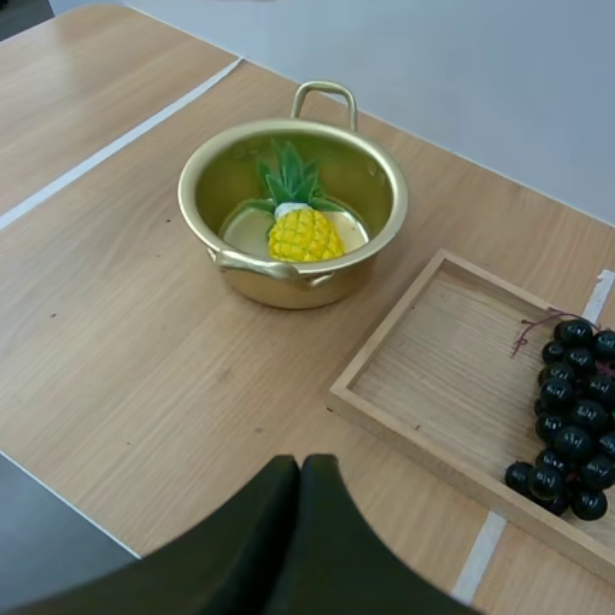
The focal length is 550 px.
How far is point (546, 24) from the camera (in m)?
0.42
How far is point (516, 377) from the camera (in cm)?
39.8
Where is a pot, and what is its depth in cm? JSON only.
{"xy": [360, 176], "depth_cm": 45.2}
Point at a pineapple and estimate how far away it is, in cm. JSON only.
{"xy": [303, 233], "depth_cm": 39.4}
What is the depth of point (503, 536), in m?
0.34
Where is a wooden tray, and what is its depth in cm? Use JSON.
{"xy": [436, 385], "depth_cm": 38.8}
